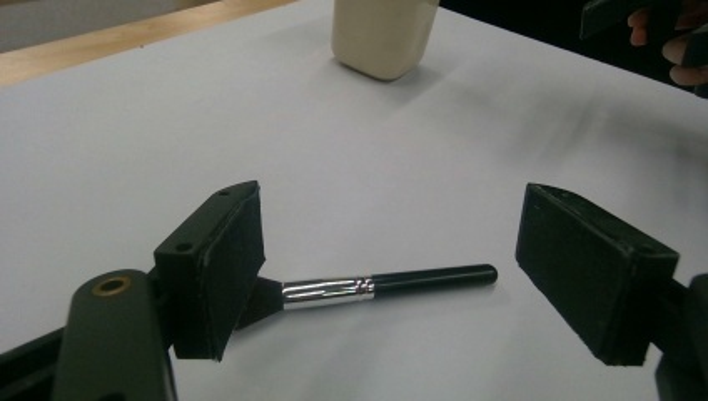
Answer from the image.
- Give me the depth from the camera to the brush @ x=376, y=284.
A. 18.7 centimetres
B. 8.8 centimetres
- A
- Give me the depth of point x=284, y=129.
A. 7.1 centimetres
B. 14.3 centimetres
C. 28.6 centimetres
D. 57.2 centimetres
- C
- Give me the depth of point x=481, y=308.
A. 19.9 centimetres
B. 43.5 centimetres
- A
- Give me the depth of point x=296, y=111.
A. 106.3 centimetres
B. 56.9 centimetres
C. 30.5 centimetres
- C
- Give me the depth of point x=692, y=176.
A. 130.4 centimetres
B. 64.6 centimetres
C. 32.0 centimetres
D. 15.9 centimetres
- C
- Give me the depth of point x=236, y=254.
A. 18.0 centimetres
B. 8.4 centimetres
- B
